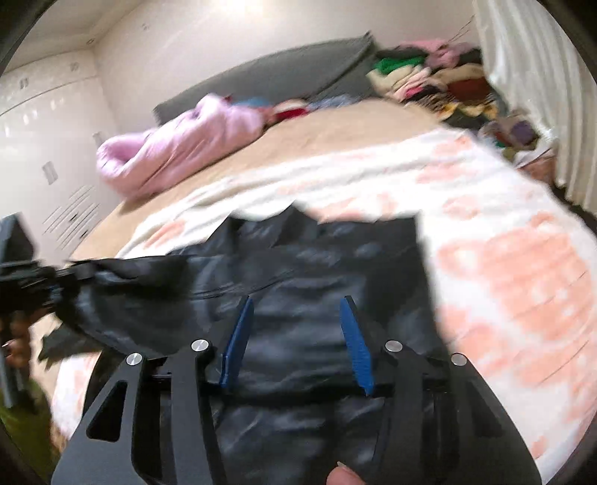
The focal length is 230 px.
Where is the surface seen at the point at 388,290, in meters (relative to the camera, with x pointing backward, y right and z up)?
(-0.192, 0.082, -0.041)

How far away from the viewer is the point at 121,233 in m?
0.70

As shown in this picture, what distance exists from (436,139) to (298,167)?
399 mm

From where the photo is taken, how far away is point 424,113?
1088 mm

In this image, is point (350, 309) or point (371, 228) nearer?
point (350, 309)

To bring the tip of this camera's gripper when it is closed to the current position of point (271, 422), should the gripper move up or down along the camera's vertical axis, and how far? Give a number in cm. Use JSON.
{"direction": "down", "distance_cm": 10.6}

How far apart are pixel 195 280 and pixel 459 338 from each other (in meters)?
0.30

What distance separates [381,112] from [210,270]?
1169 millimetres

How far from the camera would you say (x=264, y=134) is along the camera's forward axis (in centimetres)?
122.1

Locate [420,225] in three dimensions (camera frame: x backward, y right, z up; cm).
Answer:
(-28.2, 16.9, 2.6)

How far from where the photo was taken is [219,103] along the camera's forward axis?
3.130 ft

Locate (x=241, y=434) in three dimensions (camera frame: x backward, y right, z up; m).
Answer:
(-0.135, -0.045, -0.154)

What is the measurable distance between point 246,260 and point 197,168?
85.8 cm

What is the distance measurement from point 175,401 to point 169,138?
108.1 cm

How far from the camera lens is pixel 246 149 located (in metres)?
1.02

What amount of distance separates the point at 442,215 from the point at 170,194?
0.93 meters

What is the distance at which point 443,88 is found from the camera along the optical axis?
3.272ft

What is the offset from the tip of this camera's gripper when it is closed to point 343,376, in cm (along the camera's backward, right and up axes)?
(-2.4, 3.5, -6.6)

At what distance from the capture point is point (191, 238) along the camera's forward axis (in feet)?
1.45

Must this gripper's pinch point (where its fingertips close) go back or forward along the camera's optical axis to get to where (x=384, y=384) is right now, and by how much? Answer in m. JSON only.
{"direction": "back", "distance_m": 0.071}

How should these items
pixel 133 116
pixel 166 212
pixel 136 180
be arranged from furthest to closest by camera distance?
pixel 133 116 → pixel 136 180 → pixel 166 212

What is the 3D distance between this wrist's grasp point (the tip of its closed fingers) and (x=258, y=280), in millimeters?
128

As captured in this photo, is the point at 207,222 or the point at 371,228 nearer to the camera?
the point at 371,228

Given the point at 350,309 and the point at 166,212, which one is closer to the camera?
the point at 350,309

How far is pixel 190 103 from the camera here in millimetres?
1674

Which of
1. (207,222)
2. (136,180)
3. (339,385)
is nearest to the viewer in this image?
(339,385)

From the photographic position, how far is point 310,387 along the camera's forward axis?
15.4 centimetres
